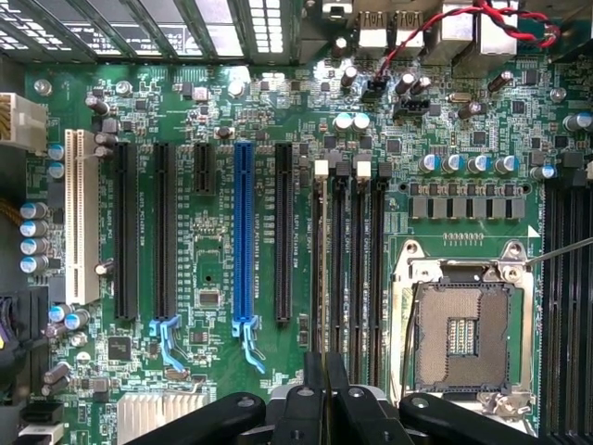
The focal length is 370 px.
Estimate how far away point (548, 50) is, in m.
0.193
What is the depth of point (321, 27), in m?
0.181
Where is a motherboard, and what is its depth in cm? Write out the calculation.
Pixel: (233, 220)
Opposite edges: (26, 255), (541, 241)
Apparent size = √((541 - 26)² + (255 - 241)²) = 515 px
Physical size ≈ 27.2 cm
Depth = focal length × physical size / apparent size = 370 × 27.2 / 515 = 19.5 cm
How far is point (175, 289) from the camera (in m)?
0.193
